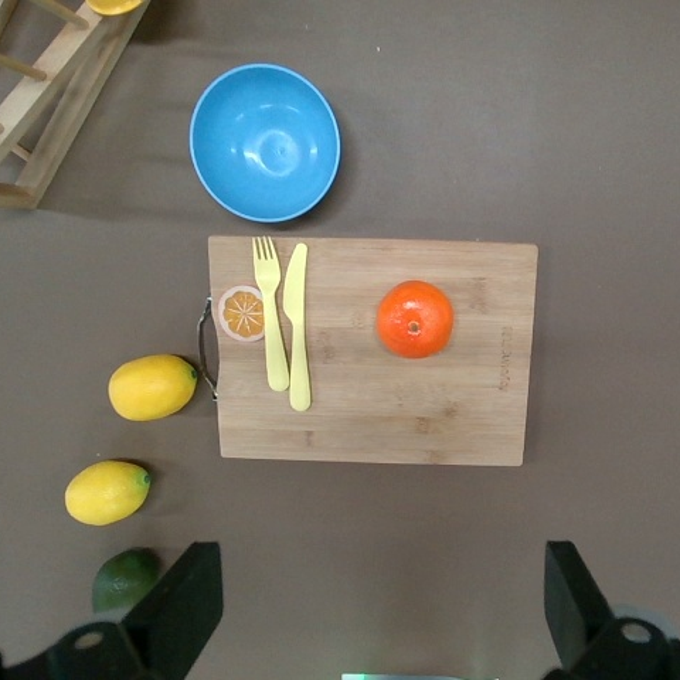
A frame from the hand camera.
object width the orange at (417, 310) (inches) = 3
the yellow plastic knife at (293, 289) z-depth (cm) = 55
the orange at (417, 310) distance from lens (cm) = 50
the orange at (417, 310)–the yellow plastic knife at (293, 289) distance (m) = 0.14
